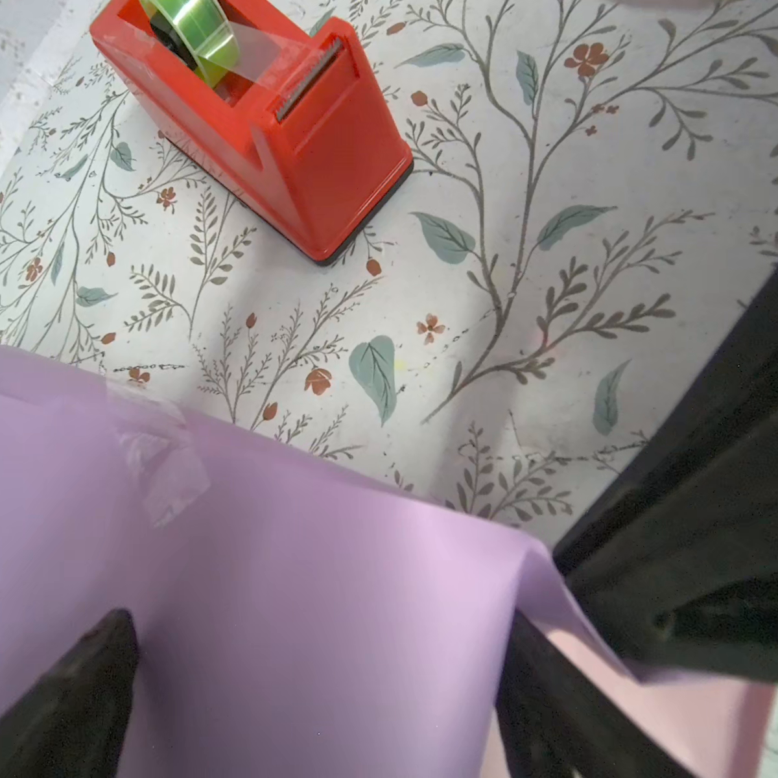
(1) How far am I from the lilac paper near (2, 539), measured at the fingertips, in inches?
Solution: Right now, the lilac paper near (2, 539) is 3.1 inches from the gripper tips.
